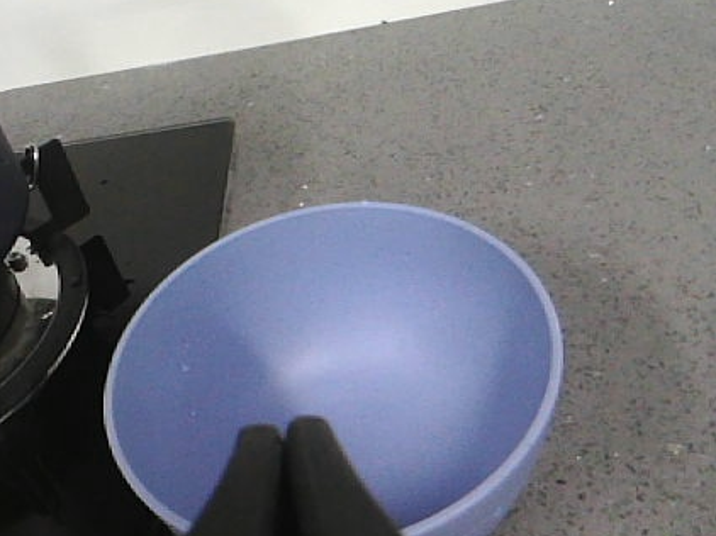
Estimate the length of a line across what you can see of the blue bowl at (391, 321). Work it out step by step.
True size ≈ 14.7 cm
Edges: (119, 345), (553, 403)
Size in pixels = √((553 − 119)² + (403 − 345)²) = 438 px
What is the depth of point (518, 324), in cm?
28.6
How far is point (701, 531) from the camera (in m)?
0.276
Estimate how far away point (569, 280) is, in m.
0.374
